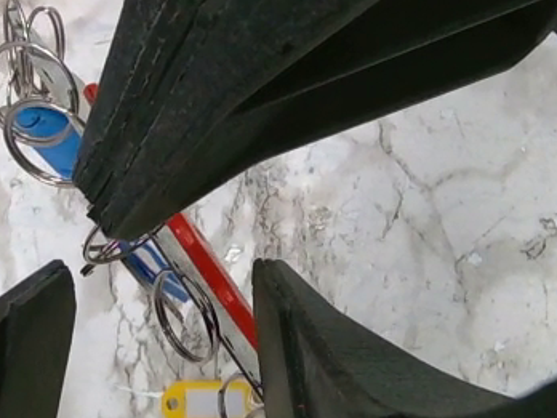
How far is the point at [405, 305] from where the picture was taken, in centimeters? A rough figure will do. 33 centimeters
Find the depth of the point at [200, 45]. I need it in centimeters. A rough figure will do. 8 centimeters
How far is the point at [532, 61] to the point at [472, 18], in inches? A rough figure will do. 12 inches
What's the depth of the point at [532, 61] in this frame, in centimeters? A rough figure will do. 37 centimeters
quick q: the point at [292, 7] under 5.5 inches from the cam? Yes
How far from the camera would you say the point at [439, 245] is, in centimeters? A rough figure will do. 34 centimeters
